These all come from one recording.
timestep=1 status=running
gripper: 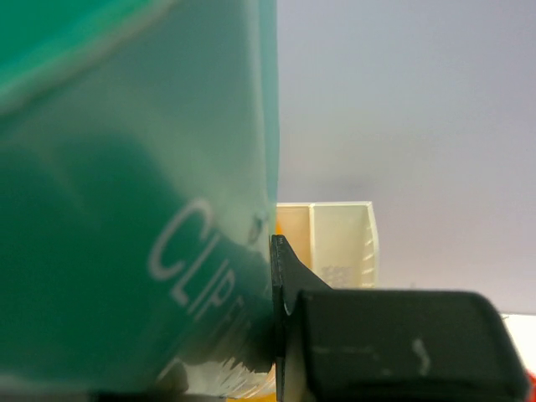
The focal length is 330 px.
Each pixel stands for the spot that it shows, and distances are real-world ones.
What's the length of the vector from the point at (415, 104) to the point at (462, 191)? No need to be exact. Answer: 150 millimeters
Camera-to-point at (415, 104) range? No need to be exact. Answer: 380 millimeters
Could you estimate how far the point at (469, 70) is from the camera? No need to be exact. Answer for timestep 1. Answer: 352 millimeters
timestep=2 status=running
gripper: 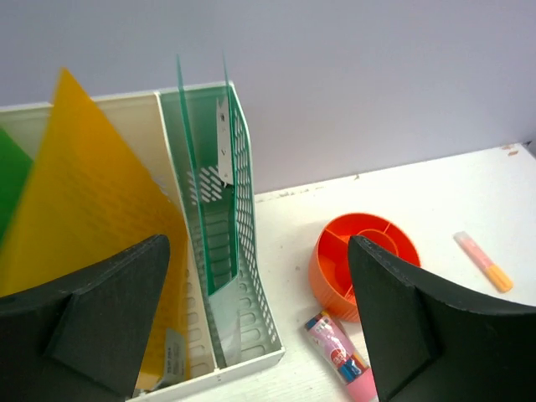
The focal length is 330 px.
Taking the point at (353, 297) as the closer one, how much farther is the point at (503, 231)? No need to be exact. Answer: 178 millimeters
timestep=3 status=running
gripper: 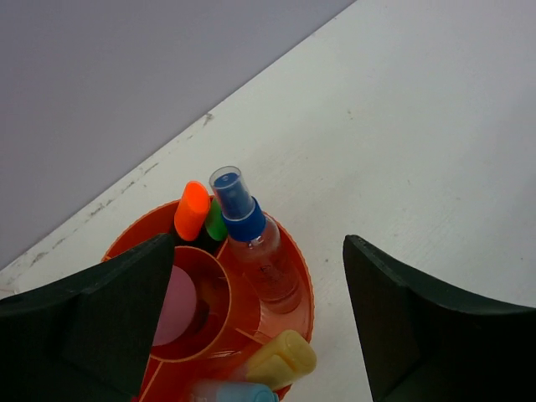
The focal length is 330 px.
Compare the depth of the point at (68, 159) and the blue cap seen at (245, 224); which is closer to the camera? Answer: the blue cap seen at (245, 224)
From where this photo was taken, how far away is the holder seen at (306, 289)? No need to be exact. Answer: 212 millimeters
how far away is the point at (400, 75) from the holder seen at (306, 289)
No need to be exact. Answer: 273 millimeters
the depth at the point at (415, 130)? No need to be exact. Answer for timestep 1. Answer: 399 millimeters
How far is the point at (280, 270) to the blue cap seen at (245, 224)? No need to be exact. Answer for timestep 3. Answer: 42 millimeters
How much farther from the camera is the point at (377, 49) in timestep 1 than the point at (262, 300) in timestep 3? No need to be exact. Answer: 138 millimeters
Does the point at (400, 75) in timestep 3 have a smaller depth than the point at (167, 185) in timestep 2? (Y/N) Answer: Y
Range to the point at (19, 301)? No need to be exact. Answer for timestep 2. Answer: 73 millimeters
